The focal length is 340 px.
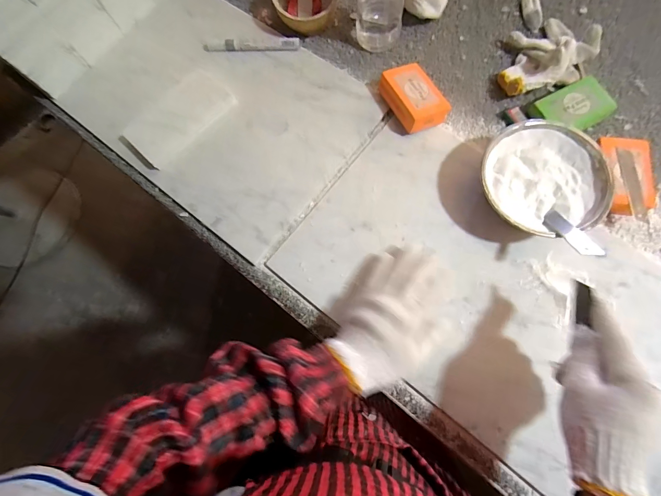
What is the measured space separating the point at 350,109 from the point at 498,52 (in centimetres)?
25.4

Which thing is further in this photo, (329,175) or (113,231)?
(113,231)

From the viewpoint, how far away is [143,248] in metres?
1.389

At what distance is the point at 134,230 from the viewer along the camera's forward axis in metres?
1.412

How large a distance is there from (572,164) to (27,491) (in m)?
0.577

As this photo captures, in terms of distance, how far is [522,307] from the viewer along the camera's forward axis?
1.369ft

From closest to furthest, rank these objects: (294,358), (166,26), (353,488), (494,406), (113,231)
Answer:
(353,488) → (294,358) → (494,406) → (166,26) → (113,231)

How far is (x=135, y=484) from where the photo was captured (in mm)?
222

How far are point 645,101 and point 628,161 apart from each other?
141 mm

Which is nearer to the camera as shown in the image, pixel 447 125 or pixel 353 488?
pixel 353 488

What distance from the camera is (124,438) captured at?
23.2 cm

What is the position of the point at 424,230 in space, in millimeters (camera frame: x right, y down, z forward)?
(122, -23, 446)

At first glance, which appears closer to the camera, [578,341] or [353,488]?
[353,488]

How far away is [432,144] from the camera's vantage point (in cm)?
48.2

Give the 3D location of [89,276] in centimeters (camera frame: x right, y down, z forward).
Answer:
(-94.8, 11.4, 135.1)

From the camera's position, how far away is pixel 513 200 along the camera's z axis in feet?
1.341

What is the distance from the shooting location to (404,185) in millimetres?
462

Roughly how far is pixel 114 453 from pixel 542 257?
47.2cm

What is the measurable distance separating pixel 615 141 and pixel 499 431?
1.295 ft

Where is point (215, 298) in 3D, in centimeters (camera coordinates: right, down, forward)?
(-42.8, 18.9, 127.8)

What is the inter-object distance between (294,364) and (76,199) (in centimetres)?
152.8

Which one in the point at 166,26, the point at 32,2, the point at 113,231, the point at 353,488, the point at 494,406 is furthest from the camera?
the point at 113,231

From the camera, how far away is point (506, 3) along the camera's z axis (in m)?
0.554
